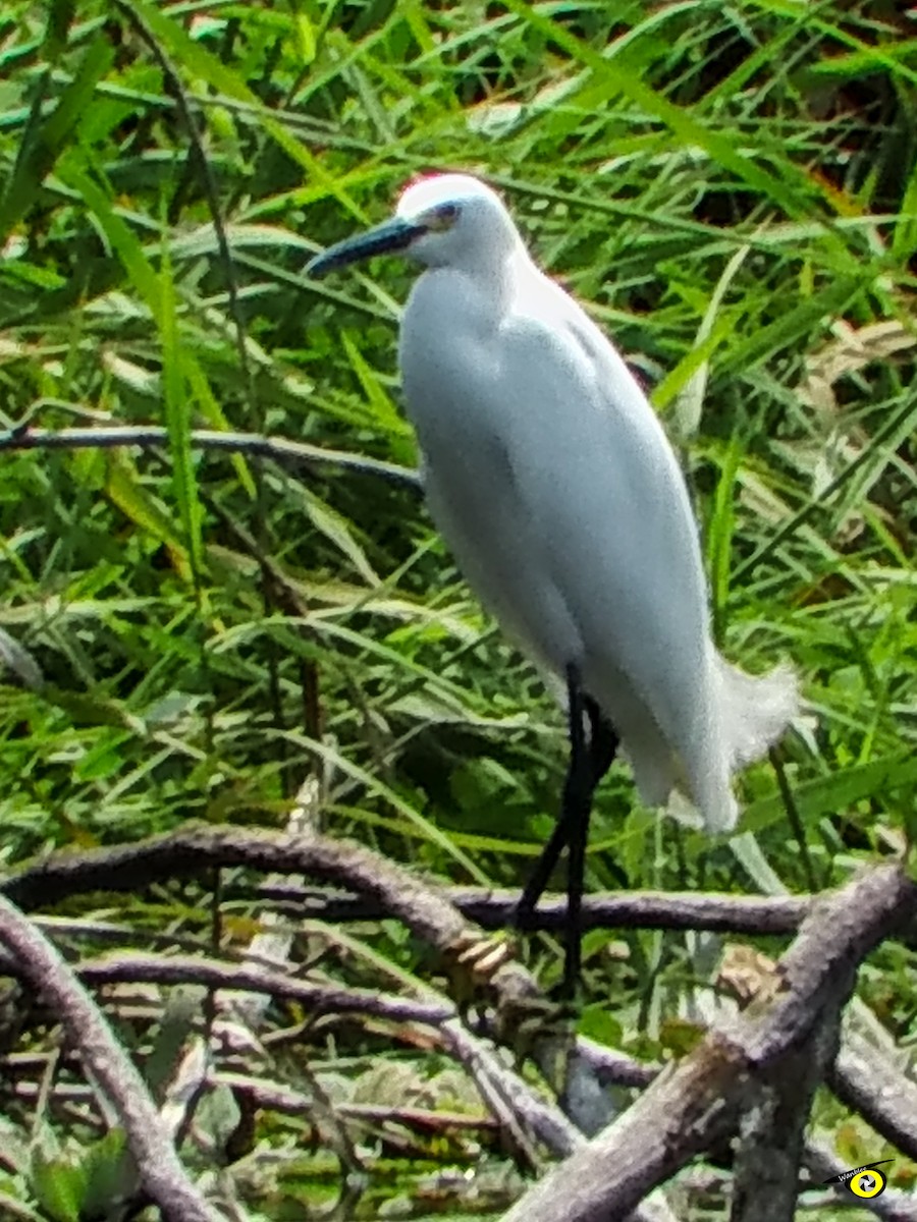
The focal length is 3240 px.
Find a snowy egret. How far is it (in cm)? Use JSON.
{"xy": [563, 515], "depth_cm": 200.9}
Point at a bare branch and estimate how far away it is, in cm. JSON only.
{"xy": [592, 906], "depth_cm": 197.3}
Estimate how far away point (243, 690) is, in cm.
257.4
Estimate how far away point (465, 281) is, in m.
1.965
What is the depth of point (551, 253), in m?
2.689
